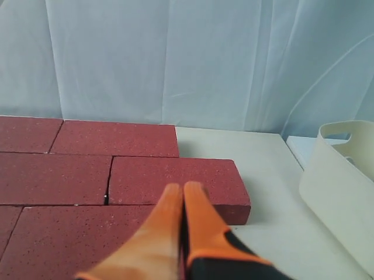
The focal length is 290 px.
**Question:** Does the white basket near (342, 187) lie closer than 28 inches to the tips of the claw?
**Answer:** Yes.

